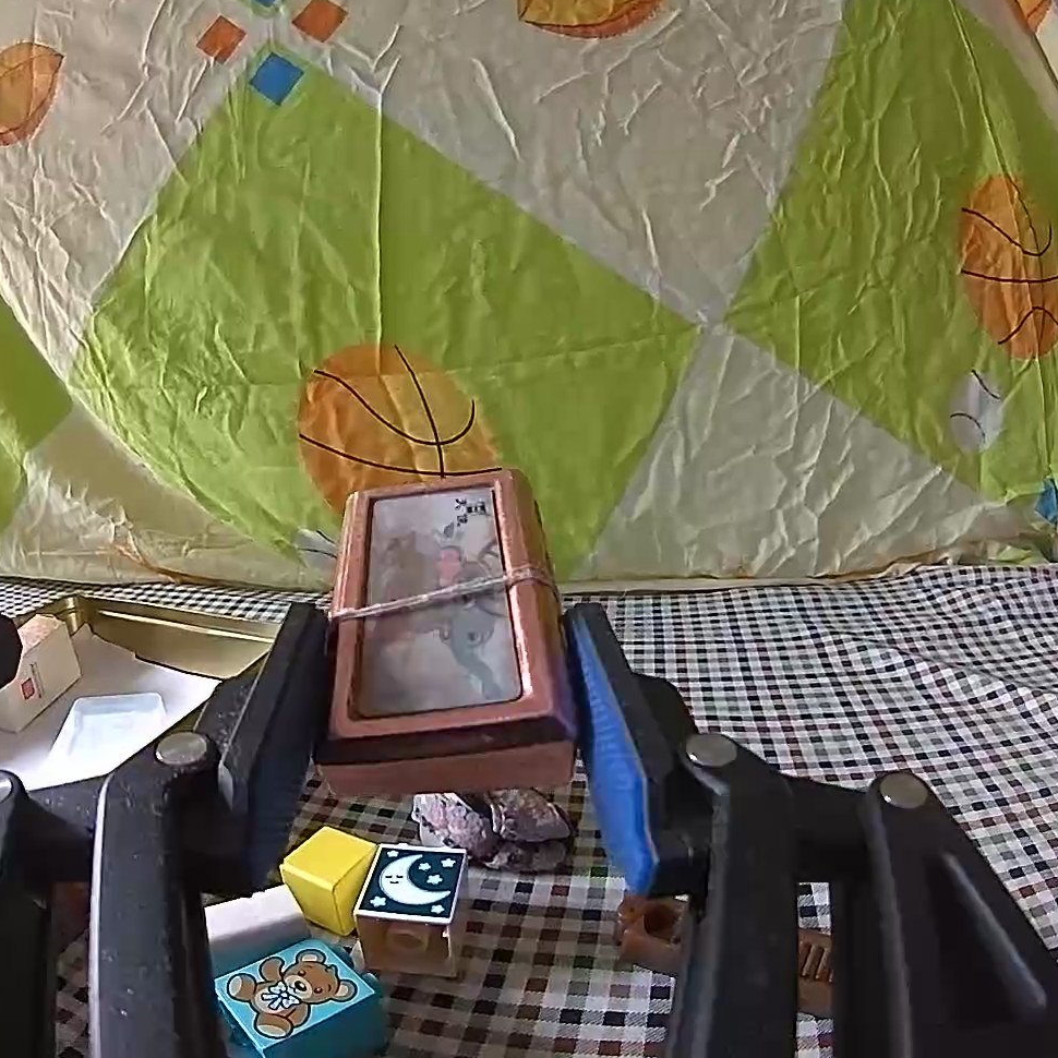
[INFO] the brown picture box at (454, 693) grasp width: 4.0 cm
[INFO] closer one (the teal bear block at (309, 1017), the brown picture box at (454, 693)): the brown picture box
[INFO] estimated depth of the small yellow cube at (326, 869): 19.7 cm
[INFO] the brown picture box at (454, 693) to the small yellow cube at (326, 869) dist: 15.0 cm
